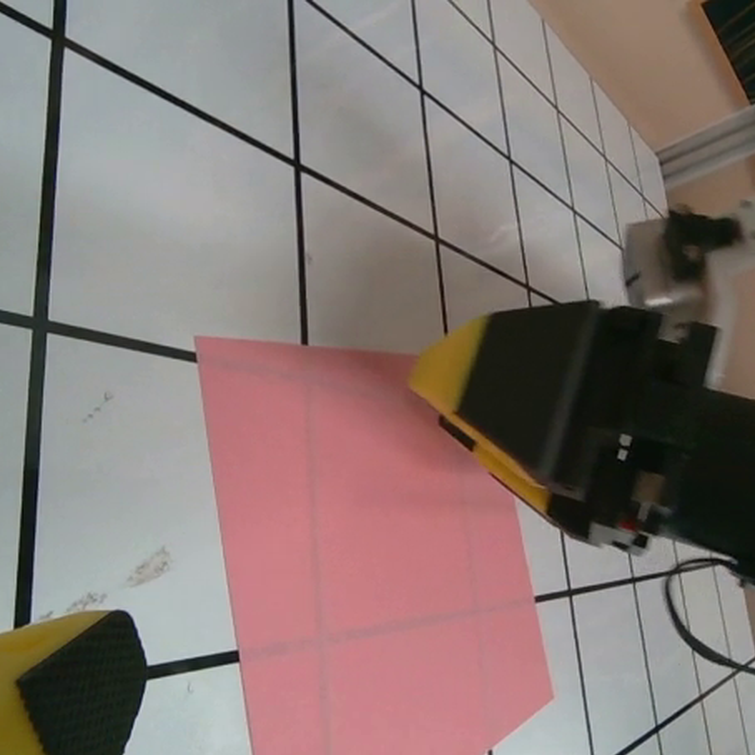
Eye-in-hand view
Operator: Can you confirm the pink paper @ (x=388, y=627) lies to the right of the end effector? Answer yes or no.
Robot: No.
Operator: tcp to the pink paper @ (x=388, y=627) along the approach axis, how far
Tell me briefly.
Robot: Approx. 13.2 cm.
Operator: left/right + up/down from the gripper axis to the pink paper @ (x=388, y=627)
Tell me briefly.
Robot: You'd move 2.7 cm left and 13.1 cm down.
